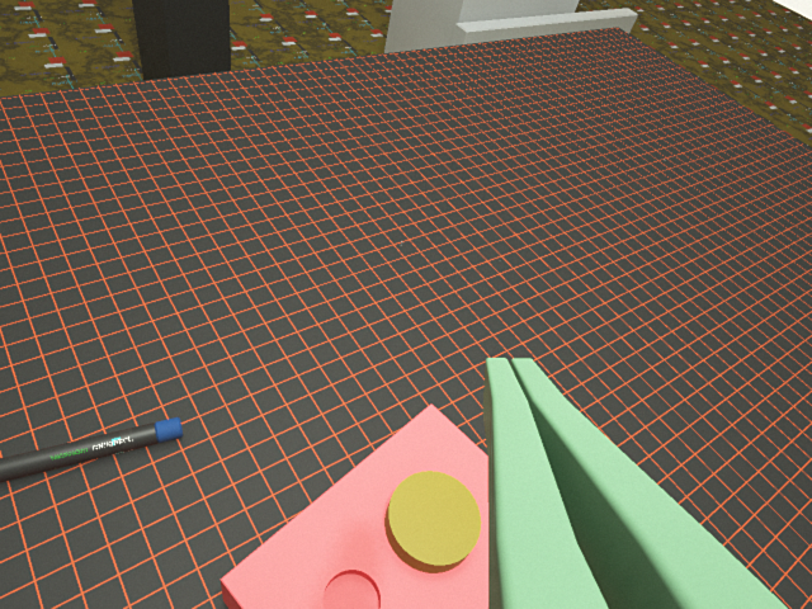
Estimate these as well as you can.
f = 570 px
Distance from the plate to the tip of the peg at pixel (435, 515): 11 mm
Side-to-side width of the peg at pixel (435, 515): 44 mm
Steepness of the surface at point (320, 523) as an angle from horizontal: 0 degrees
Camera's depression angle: 47 degrees
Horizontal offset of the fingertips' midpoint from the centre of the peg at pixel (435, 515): 34 mm
